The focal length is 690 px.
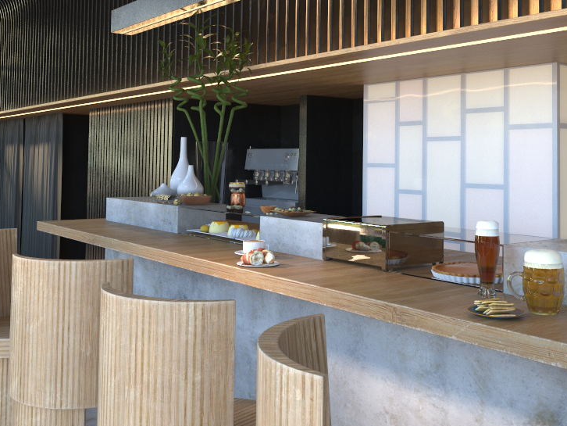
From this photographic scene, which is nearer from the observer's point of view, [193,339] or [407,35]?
[193,339]

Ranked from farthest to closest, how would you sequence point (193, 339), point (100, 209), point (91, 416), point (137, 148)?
1. point (100, 209)
2. point (137, 148)
3. point (91, 416)
4. point (193, 339)

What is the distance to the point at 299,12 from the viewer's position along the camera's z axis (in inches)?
155

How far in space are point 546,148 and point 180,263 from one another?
2.15 m

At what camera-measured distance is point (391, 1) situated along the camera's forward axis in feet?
11.2

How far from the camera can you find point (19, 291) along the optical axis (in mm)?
2440

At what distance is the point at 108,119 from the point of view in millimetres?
7517

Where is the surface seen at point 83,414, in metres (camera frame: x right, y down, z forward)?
(-0.66, 0.66, 2.42)

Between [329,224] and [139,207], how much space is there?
1.82m

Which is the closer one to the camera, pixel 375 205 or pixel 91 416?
pixel 91 416

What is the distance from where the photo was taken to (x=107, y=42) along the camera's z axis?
20.6 feet

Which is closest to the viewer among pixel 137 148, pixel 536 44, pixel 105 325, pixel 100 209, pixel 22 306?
pixel 105 325

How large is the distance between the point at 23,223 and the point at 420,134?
6898 mm

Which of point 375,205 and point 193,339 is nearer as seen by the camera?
point 193,339

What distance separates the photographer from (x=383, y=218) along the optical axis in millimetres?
2892

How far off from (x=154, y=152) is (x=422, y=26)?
3884mm

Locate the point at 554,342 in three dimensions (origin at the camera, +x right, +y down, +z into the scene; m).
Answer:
(0.62, 0.29, 1.60)

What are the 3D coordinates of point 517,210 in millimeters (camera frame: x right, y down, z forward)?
(1362, -13, 4002)

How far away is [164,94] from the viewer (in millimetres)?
6058

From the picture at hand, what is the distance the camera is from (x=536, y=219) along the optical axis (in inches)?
154

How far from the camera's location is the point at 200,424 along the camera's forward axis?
1715mm

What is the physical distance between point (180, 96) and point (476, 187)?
9.87 ft

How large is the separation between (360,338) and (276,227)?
678mm
